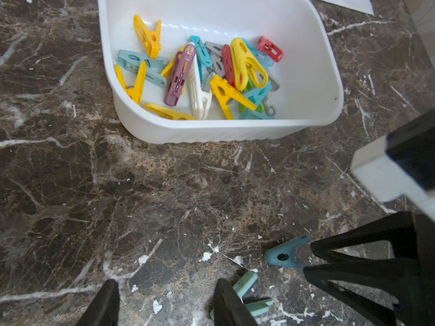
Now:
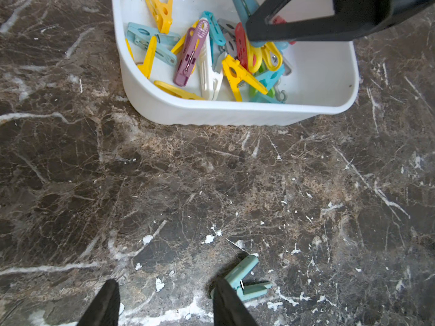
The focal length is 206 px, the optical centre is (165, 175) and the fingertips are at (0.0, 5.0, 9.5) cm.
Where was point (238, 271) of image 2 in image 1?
[238, 288]
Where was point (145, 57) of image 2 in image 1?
[136, 80]
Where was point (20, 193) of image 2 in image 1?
[14, 218]
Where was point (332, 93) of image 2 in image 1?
[319, 106]
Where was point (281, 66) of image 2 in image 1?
[268, 82]
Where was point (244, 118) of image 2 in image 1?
[234, 134]
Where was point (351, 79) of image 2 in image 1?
[336, 92]
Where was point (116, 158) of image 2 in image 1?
[110, 179]
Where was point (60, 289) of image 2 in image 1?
[54, 316]
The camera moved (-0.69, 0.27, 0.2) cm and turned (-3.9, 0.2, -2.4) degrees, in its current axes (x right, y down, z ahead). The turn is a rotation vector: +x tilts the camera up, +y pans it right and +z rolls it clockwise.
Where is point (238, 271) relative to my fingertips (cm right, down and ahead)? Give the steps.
In image 1: (238, 288)
Lens distortion: small
Corrected for the turn = (238, 288) rotated by (3.9, -0.2, 2.4) degrees = (230, 273)
Shift in x = 230 - 238 = -8 px, too small to triangulate
Depth ≈ 19.9 cm
Right of the camera ≈ 7.1 cm
Down from the camera ≈ 8.7 cm
Offset = (right, down, depth) - fingertips = (7.1, 8.7, 19.9) - (0.0, 5.0, 9.5) = (7.1, 3.7, 10.4) cm
Between the fingers? no
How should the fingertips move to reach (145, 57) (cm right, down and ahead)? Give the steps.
In image 1: (136, 80)
Lens distortion: small
Corrected for the turn = (136, 80) rotated by (3.9, -0.2, 2.4) degrees = (139, 61)
Shift in x = 139 - 145 = -6 px, too small to triangulate
Depth ≈ 19.1 cm
Right of the camera ≈ -1.8 cm
Down from the camera ≈ -10.3 cm
Offset = (right, down, depth) - fingertips = (-1.8, -10.3, 19.1) - (0.0, 5.0, 9.5) = (-1.8, -15.3, 9.6) cm
Between the fingers? no
